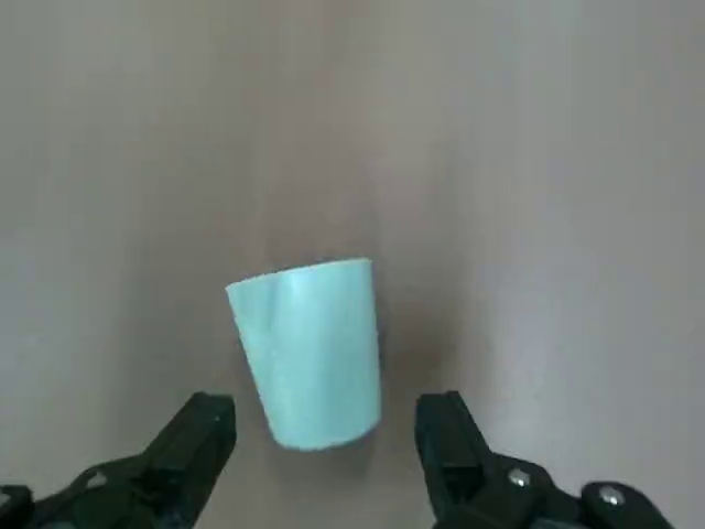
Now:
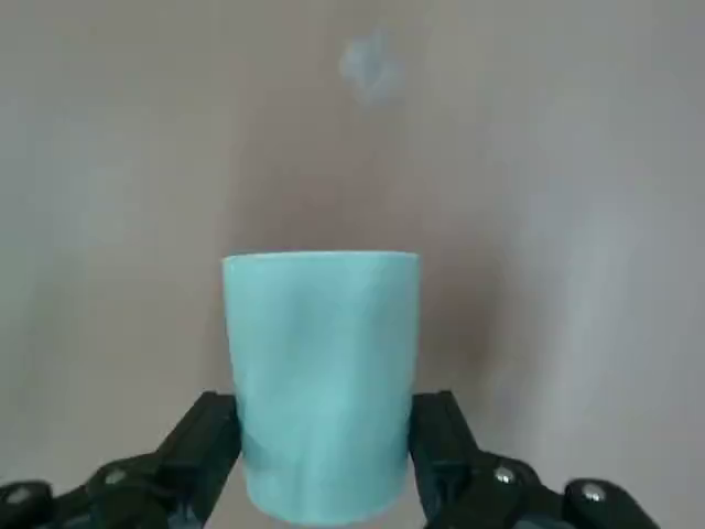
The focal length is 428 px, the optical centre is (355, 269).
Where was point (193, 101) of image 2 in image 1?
[121, 368]
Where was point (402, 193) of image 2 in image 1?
[371, 496]
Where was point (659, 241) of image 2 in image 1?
out of view
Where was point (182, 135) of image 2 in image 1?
[108, 407]
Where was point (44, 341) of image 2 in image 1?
out of view
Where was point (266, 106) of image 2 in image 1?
[207, 380]
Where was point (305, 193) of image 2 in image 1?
[257, 490]
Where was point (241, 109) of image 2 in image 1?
[179, 382]
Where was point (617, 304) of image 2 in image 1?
out of view
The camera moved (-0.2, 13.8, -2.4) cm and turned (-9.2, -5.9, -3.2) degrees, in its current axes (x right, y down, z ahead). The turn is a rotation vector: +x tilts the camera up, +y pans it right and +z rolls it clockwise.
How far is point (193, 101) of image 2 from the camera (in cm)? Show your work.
In image 1: (121, 368)
Lens distortion: small
Corrected for the turn = (121, 368) rotated by (9.2, 5.9, 3.2) degrees = (177, 284)
Disparity in y = 284 - 101 = 183 px
Pixels from centre = 284 - 269 = 15 px
Depth = (focal length * move down - pixels from centre * move ahead) / disparity = (428 * 13.8 - 15 * (-2.4)) / 183 = (5906.4 - (-36)) / 183 = 5942.4 / 183 = 32.5 cm
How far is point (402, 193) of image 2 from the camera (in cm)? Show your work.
In image 1: (371, 496)
Lens distortion: small
Corrected for the turn = (371, 496) rotated by (9.2, 5.9, 3.2) degrees = (403, 417)
Disparity in y = 417 - 193 = 224 px
Pixels from centre = 417 - 269 = 148 px
Depth = (focal length * move down - pixels from centre * move ahead) / disparity = (428 * 13.8 - 148 * (-2.4)) / 224 = (5906.4 - (-355.2)) / 224 = 6261.6 / 224 = 28.0 cm
